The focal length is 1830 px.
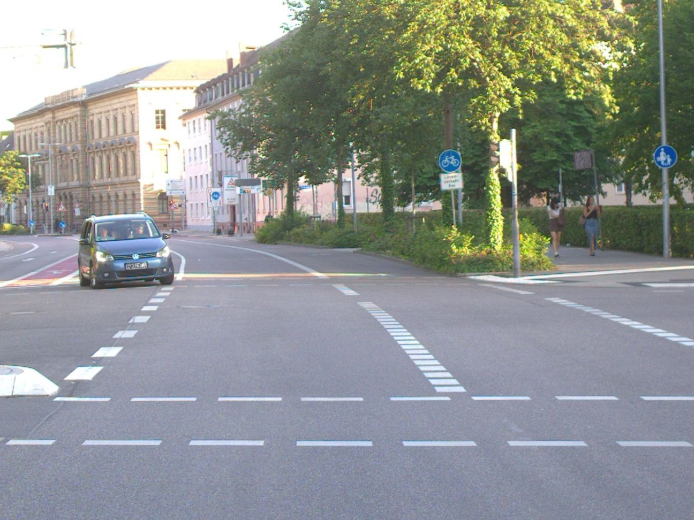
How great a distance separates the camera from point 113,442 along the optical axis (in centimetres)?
1234

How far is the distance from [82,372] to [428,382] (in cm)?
351

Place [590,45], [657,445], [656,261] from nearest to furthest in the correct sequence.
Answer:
[657,445] < [656,261] < [590,45]

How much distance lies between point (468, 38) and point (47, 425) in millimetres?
28957

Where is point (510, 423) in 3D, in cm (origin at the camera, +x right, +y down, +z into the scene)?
(120, 119, 1349)

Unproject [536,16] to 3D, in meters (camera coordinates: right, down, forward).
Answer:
(4.35, -5.58, 42.27)

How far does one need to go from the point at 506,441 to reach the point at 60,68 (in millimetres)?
30459

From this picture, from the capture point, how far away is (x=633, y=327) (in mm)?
23834

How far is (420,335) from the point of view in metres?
22.5

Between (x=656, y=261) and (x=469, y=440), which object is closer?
(x=469, y=440)

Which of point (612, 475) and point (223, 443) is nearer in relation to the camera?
point (612, 475)

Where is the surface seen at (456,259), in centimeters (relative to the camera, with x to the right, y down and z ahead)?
(281, -1, 4714)

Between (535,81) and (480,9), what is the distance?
4.70 meters

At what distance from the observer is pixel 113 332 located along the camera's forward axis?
941 inches

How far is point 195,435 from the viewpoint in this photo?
41.8 ft

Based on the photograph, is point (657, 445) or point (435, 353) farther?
point (435, 353)

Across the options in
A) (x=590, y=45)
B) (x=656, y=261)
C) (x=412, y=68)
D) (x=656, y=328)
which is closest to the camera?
(x=656, y=328)

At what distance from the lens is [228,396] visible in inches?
612

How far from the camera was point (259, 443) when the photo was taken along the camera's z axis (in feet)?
40.3

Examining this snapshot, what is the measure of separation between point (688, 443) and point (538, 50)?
3069 centimetres

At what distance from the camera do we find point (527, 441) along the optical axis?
40.8ft

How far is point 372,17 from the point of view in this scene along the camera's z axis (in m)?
42.7

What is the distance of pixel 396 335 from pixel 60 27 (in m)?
21.0
